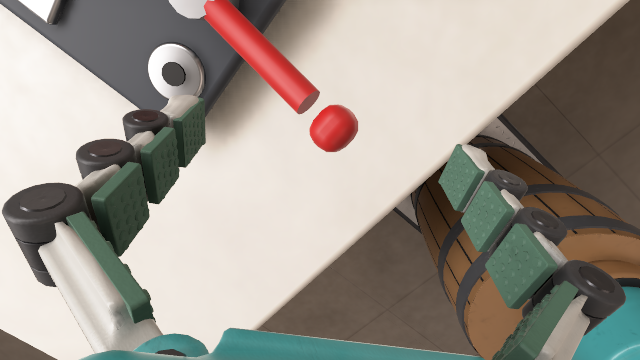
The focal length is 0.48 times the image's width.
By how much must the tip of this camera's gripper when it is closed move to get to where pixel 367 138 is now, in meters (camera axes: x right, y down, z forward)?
(0.048, -0.029, 0.202)

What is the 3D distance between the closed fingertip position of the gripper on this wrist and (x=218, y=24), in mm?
140

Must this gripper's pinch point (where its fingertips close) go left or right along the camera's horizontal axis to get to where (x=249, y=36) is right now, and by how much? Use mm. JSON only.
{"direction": "left", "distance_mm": 53}

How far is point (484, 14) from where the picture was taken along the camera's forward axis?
0.965 feet

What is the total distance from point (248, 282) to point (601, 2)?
0.50 m

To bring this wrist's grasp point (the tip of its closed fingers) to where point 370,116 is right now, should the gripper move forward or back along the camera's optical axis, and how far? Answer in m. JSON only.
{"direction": "forward", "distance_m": 0.192}

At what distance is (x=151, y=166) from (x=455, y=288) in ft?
2.20

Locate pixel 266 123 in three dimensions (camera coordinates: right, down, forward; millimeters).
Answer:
(-60, -64, 353)

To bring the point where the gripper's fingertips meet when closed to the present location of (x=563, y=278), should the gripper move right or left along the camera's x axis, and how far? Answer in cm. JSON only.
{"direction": "right", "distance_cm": 6.4}

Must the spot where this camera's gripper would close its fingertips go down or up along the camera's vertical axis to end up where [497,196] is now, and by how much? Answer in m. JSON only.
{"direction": "down", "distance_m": 0.024}

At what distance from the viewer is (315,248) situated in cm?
41.7

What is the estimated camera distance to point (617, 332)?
0.43 meters

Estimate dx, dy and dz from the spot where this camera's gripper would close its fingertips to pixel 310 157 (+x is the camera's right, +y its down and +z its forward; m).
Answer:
(-0.016, -0.009, 0.217)

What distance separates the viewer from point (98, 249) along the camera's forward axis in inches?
2.62

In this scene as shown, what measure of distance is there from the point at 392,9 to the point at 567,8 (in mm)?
158

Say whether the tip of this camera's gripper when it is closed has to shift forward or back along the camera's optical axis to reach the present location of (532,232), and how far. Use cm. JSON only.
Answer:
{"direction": "back", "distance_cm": 4.6}

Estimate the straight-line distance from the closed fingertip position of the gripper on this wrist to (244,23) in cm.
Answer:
12.8

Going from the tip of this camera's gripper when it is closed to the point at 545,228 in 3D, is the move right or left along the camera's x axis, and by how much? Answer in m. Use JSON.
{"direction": "right", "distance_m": 0.068}

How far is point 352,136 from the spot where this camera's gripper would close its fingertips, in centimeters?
6.3

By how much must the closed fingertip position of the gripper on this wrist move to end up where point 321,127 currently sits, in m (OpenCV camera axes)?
(-0.004, -0.016, 0.054)
